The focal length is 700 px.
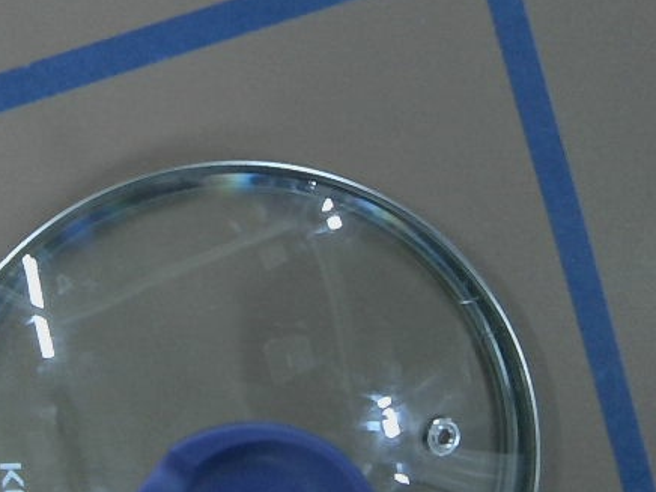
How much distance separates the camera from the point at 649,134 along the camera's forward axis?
0.22 m

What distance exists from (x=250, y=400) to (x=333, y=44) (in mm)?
107

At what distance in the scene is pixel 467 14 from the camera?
0.20 meters

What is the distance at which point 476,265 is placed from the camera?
0.702ft

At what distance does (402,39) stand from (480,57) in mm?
24

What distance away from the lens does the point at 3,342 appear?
0.19m

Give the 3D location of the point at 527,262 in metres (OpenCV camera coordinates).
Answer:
(0.060, 0.005, 0.217)

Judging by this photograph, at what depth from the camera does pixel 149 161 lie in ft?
0.64

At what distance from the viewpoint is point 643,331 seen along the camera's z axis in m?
0.23

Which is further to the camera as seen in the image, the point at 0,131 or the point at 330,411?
the point at 330,411

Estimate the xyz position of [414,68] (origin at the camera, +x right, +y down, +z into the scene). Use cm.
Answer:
(2.5, -5.1, 20.4)

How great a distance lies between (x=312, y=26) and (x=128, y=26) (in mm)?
51

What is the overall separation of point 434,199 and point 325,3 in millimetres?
65

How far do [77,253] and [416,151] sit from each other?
0.336 ft

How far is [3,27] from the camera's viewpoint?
0.18 metres

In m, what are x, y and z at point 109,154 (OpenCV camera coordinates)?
(-0.062, -0.026, 0.193)

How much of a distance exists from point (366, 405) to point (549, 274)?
0.07 metres

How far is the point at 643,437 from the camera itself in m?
0.23

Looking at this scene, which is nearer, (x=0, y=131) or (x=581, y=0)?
(x=0, y=131)

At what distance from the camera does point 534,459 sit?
0.22 metres
